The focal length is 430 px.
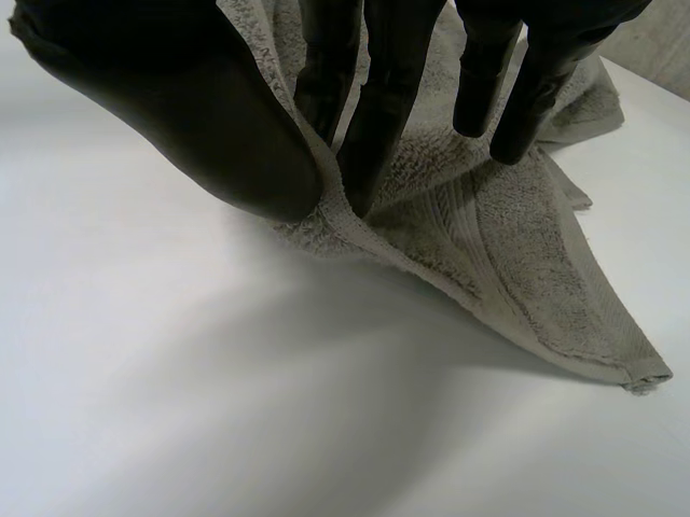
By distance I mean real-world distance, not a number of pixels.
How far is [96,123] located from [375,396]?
0.895 feet

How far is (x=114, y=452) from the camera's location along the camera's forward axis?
18.4 centimetres

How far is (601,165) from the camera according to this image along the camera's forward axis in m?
0.379

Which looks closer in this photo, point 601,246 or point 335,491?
point 335,491

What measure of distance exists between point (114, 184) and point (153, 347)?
119 millimetres

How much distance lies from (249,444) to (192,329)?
0.066 metres

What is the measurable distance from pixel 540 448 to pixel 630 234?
0.202m

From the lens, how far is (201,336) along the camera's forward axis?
219mm

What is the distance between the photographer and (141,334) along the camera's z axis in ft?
0.711

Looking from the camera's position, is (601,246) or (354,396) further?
(601,246)

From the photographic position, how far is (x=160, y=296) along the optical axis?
23.0 cm

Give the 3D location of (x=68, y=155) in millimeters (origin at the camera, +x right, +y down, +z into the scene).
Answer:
(-181, -66, 280)

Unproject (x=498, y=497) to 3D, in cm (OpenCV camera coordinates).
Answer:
(7.1, 10.9, 18.9)

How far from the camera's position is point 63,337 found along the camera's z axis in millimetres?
211

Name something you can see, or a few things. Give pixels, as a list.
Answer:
- towel (507, 268)

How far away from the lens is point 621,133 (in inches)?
17.09

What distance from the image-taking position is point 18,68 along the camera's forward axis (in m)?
0.325
